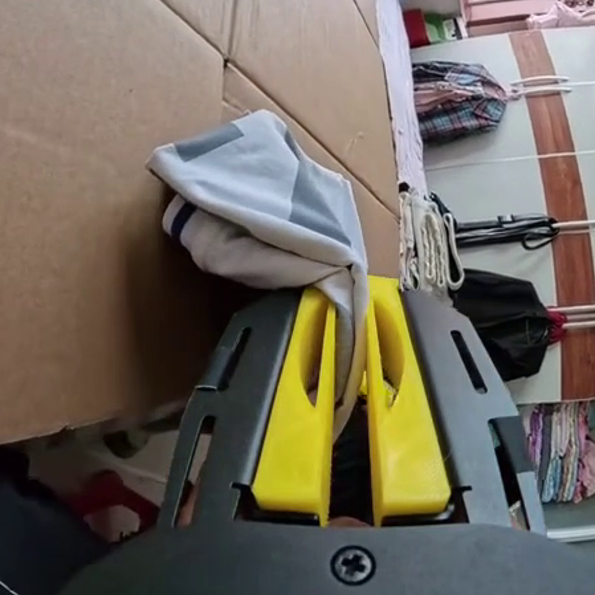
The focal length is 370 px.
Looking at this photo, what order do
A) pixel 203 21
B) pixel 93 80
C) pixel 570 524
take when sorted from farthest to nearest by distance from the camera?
pixel 570 524 > pixel 203 21 > pixel 93 80

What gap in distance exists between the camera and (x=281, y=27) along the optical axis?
42.8cm

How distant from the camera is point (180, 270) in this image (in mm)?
270

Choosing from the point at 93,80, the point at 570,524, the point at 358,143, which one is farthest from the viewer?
the point at 570,524

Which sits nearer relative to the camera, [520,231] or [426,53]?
[520,231]

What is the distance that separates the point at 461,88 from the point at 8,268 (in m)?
2.901

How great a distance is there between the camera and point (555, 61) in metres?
2.146

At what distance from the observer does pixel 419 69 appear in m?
2.407

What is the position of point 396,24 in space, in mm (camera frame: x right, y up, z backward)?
(504, 1480, -1639)

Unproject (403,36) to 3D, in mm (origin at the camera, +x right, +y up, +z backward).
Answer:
(584, 1522, -1785)

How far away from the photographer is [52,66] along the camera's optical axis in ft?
0.537

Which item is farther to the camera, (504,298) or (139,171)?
(504,298)

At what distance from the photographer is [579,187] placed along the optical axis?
209.3 centimetres

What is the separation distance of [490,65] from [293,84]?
294.6 centimetres

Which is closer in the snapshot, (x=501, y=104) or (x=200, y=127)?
(x=200, y=127)

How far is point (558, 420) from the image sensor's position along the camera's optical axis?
2213mm

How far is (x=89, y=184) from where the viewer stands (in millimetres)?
198

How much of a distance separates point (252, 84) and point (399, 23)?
79.20 inches

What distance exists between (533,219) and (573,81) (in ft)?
4.162

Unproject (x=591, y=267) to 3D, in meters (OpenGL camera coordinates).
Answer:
(2.018, 0.189, -2.053)

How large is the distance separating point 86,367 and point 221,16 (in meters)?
0.342

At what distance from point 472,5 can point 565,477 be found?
423.4 centimetres

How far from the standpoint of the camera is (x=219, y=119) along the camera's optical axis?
1.031ft
